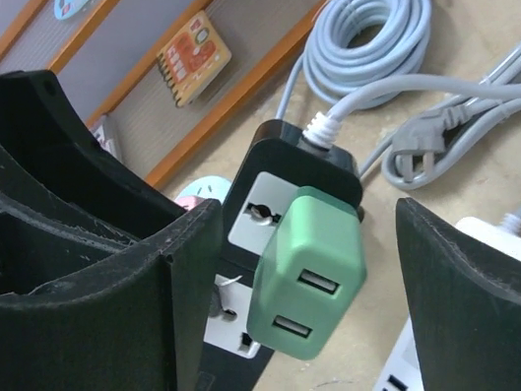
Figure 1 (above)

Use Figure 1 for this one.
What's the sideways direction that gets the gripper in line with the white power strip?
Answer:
Right.
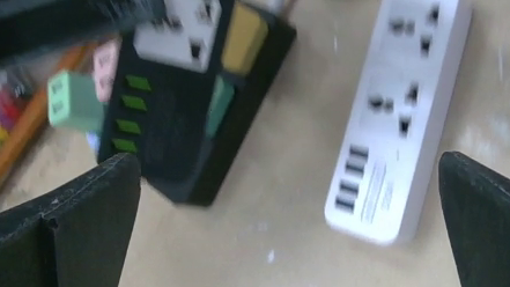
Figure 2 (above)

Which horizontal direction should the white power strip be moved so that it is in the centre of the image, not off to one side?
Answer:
Left.
